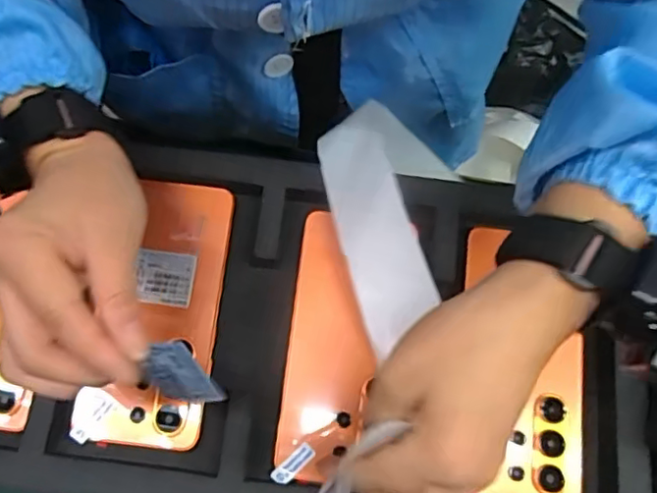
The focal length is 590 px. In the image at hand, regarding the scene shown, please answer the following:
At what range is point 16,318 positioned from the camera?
0.765 ft

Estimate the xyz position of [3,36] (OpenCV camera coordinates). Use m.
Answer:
(-0.151, -0.097, 0.266)

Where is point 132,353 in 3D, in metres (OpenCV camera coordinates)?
(-0.080, 0.043, 0.235)

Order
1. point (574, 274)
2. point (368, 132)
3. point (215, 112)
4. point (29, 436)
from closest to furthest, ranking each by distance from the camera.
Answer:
point (574, 274) → point (29, 436) → point (368, 132) → point (215, 112)

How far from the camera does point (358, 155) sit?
15.20 inches

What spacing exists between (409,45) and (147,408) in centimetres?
28.7

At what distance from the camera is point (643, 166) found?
0.245 metres

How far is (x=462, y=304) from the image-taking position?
0.254 m

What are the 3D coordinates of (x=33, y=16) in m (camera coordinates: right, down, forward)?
(-0.138, -0.107, 0.270)

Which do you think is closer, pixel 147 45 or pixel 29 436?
pixel 29 436

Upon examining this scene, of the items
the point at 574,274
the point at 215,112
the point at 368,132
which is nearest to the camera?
the point at 574,274

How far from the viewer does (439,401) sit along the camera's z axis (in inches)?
9.55

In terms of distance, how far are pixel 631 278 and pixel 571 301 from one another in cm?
2.4

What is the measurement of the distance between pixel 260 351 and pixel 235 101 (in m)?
0.179

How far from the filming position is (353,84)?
41.4cm

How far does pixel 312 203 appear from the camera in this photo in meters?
0.398

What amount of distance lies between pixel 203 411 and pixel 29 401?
0.104 m

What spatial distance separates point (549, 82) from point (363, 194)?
484 mm

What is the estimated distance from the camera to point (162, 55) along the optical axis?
1.352 ft

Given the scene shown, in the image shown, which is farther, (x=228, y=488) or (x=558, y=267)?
(x=228, y=488)

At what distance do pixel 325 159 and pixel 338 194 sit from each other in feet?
0.114

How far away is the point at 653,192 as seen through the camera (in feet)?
0.806

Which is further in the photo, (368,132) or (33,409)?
(368,132)
